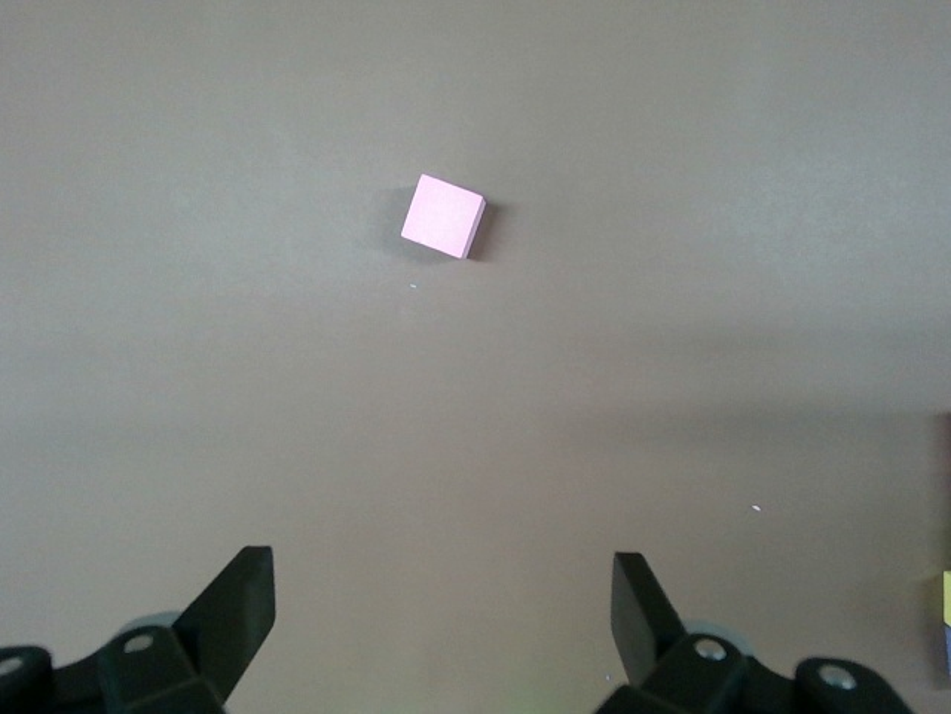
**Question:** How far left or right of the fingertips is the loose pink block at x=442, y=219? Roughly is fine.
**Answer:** I need to move sideways to line up with the loose pink block at x=442, y=219, and the move is 25mm to the left.

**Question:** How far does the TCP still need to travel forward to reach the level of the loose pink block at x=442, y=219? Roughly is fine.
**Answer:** Ignoring sideways offset, the loose pink block at x=442, y=219 is ahead of the fingertips along the tool axis by 378mm.

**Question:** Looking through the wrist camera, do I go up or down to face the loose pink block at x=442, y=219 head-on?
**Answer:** In my own camera frame, to point at the loose pink block at x=442, y=219 I have to go up.

